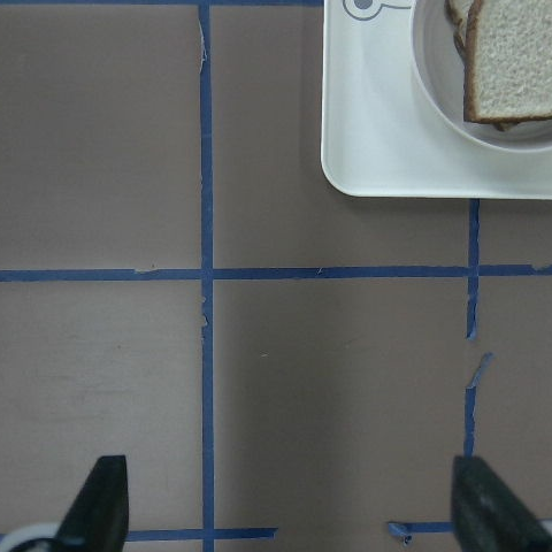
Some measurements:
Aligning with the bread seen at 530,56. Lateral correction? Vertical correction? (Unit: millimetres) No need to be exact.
Approximately 224 mm right and 209 mm up.
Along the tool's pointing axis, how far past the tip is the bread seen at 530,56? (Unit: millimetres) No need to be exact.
Roughly 310 mm.
